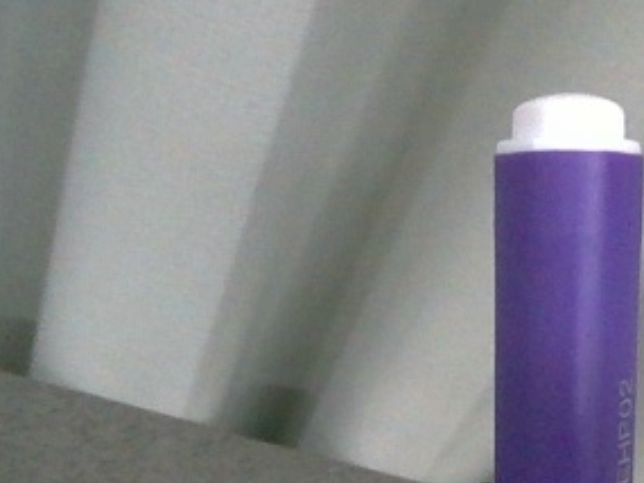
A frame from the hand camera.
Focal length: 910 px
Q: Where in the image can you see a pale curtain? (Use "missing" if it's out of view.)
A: 204,55
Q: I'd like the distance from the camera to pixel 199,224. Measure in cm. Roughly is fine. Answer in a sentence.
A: From where the picture was taken, pixel 199,224 is about 38 cm away.
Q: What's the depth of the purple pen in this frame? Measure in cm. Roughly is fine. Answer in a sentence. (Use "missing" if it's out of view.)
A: The image puts the purple pen at a depth of 8 cm.
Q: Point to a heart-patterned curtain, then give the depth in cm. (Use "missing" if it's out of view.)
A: missing
